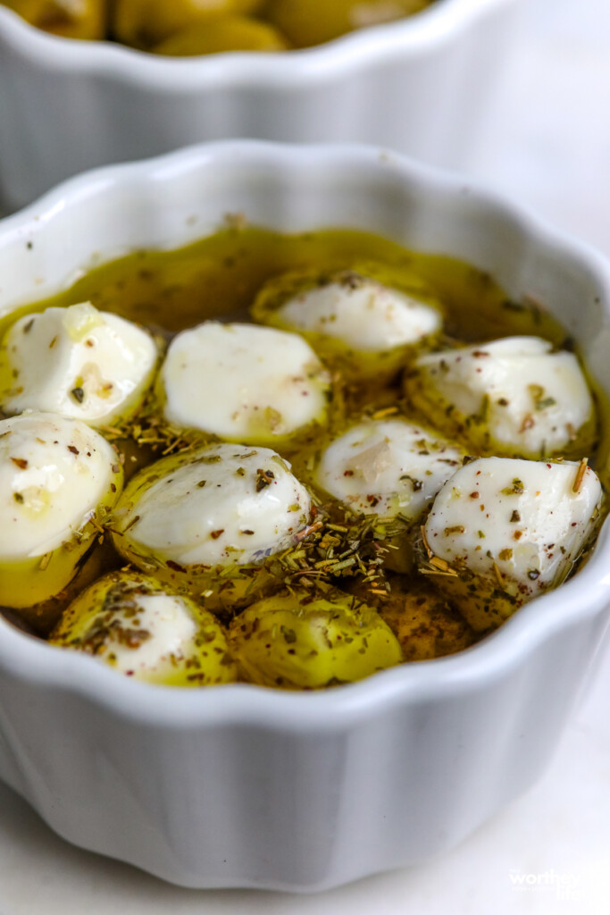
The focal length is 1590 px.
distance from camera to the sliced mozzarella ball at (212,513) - 0.202 meters.
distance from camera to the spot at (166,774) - 0.185 meters.
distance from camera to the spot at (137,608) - 0.192 meters.
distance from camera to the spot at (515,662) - 0.182 meters.
